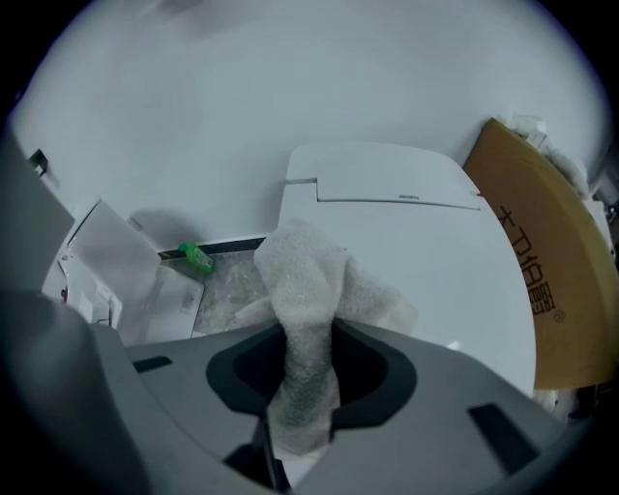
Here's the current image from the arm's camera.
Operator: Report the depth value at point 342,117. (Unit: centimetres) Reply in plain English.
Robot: 28.5 centimetres from the camera.
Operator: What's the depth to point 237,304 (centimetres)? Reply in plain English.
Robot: That's 61.7 centimetres.
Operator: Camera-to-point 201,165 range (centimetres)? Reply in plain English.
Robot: About 35.3 centimetres from the camera.
